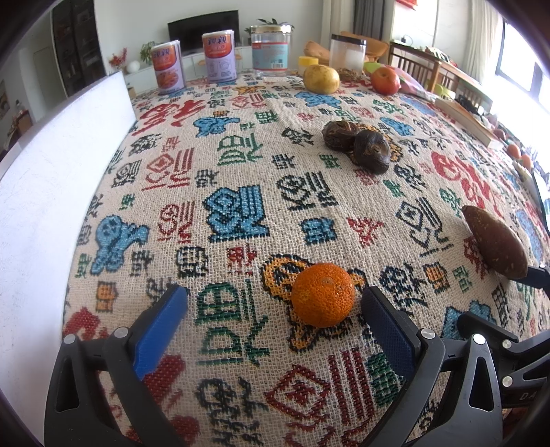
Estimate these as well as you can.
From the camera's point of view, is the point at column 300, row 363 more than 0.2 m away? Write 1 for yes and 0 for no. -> 0
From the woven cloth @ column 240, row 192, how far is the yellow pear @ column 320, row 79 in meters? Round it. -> 0.26
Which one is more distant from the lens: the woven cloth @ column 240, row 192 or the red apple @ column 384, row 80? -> red apple
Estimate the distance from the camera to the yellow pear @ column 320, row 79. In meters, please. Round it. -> 0.28
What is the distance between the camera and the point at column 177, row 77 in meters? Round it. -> 0.33
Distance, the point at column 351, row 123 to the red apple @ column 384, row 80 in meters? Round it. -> 0.28
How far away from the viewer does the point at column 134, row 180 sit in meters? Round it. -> 0.17
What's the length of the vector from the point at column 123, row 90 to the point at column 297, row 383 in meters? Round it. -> 0.40
